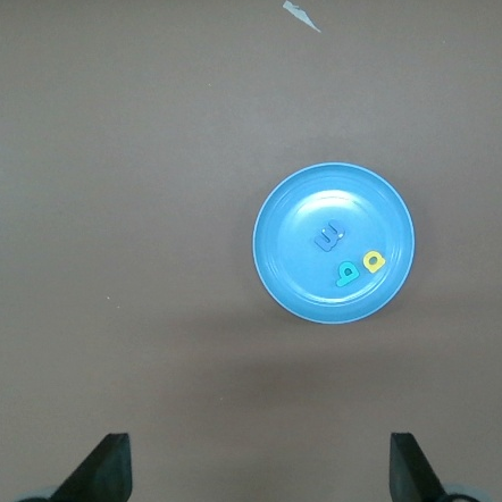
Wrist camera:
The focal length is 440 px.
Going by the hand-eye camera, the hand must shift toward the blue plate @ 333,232 up.
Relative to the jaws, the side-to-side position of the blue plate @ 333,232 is 6.4 centimeters right.
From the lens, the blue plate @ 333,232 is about 55.3 centimeters away.
